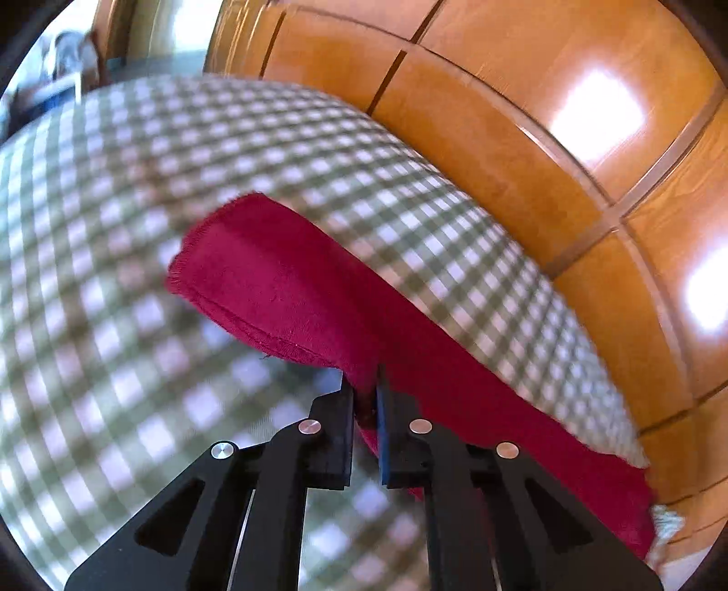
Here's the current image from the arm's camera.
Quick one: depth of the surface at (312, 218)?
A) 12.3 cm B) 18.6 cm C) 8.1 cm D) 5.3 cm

B

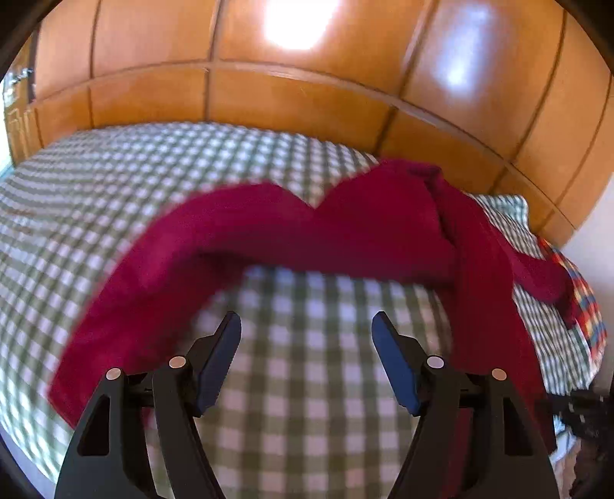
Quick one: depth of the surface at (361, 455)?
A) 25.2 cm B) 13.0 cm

B

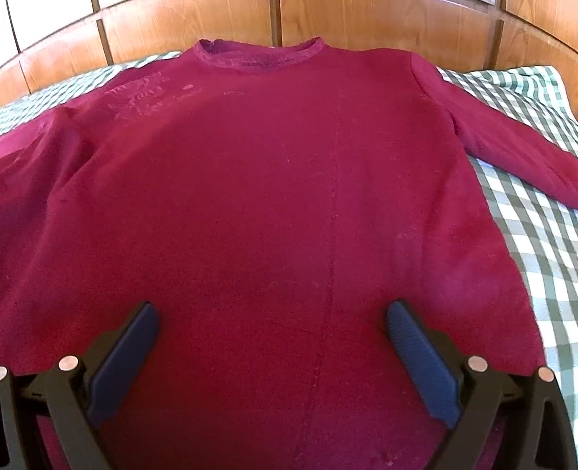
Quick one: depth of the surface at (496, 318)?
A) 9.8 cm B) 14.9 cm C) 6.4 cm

A

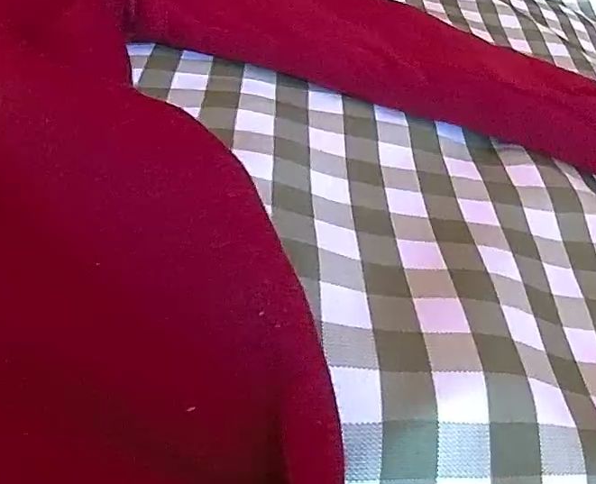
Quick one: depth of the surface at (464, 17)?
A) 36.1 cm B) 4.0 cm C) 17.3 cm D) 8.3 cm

A

